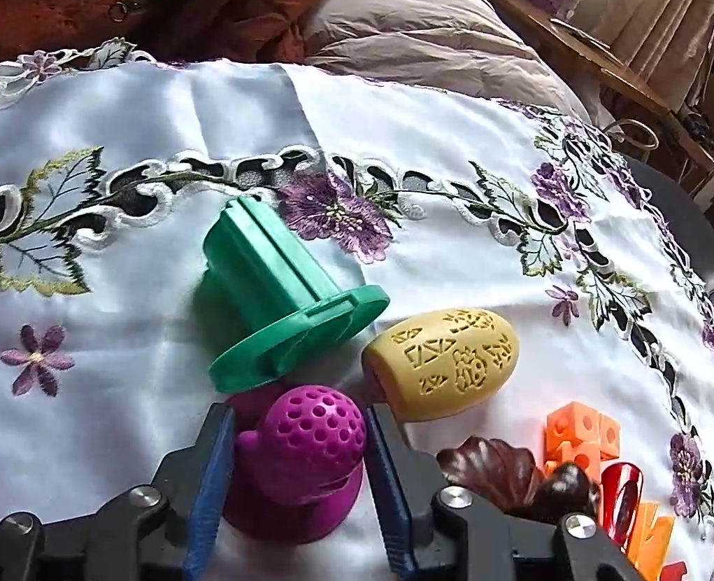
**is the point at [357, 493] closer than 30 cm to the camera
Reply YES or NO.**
YES.

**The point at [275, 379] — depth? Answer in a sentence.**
From the lens, the point at [275, 379] is about 15 cm away.

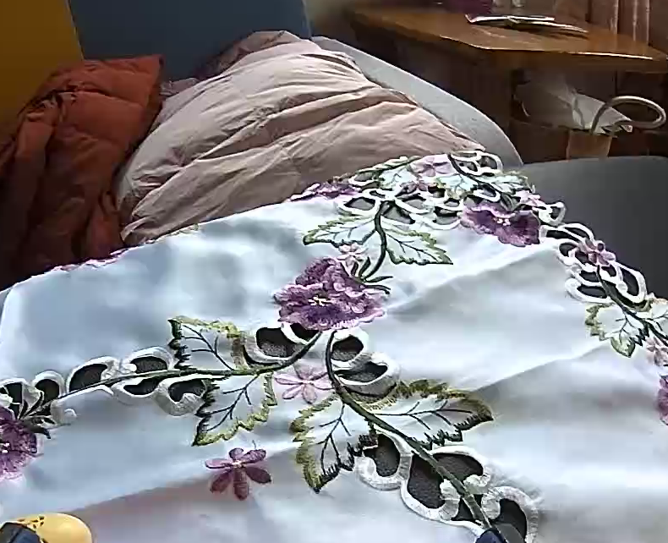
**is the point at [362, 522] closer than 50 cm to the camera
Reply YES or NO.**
YES.

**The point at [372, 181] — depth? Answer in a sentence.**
From the lens, the point at [372, 181] is about 44 cm away.

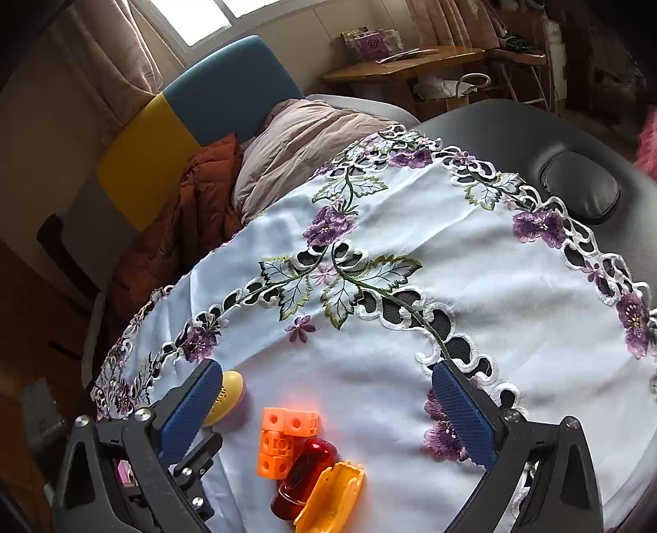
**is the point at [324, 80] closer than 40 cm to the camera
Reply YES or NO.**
NO.

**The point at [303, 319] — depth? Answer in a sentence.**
From the lens, the point at [303, 319] is about 23 cm away.

